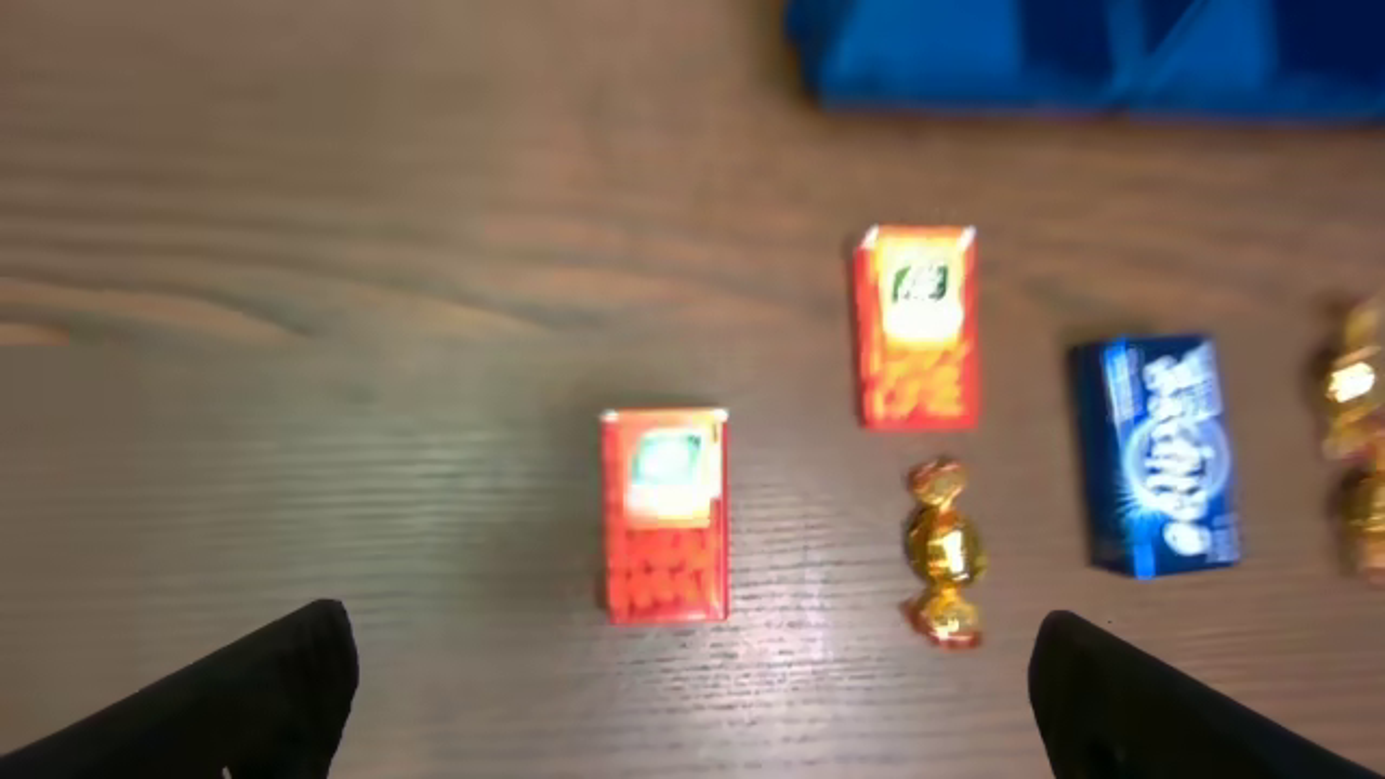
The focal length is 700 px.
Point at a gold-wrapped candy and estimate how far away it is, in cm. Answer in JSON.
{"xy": [944, 542], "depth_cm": 22.2}
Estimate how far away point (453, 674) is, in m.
0.209
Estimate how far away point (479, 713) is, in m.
0.209
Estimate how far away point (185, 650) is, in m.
0.201
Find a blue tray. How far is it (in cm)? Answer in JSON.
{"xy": [987, 50], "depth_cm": 23.0}
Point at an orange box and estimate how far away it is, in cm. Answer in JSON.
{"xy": [916, 260], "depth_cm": 22.7}
